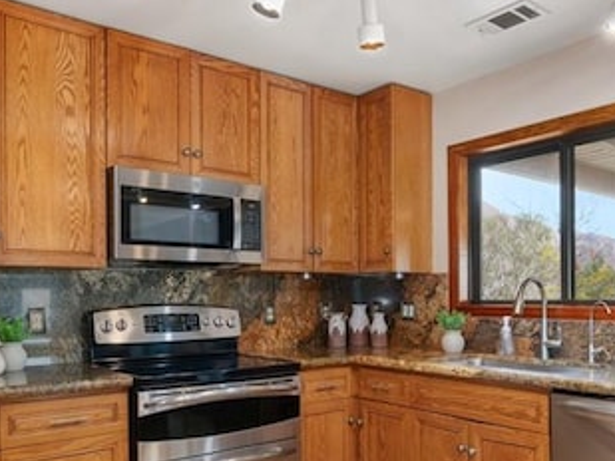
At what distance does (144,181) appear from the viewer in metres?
2.65

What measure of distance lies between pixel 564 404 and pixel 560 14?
1.57 metres

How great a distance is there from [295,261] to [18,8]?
5.31 ft

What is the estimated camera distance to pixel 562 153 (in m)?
2.93

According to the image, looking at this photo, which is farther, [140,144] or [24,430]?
[140,144]

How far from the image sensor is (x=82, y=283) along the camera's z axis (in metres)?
2.82

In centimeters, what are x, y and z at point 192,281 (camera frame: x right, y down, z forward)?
(-61, 28, 317)

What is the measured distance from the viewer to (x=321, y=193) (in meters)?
3.32

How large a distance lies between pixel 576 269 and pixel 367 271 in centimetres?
112

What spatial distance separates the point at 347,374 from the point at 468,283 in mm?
910

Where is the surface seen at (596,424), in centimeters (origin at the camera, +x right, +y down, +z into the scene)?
(99, 67, 193)

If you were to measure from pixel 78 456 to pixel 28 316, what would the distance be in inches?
30.8

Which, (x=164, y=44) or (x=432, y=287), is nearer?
(x=164, y=44)

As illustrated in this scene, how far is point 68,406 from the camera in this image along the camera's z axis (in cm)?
215

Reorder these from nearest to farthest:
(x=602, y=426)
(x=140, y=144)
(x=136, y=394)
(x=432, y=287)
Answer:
(x=602, y=426), (x=136, y=394), (x=140, y=144), (x=432, y=287)

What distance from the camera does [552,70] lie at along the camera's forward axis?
289 cm

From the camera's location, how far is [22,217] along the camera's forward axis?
2.42m

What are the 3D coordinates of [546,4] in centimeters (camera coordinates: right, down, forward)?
(94, -87, 239)

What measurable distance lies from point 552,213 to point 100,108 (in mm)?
2190

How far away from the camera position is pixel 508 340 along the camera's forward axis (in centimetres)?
289

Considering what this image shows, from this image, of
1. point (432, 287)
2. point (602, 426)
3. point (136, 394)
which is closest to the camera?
point (602, 426)

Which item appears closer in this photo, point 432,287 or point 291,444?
point 291,444

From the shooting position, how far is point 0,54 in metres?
2.44
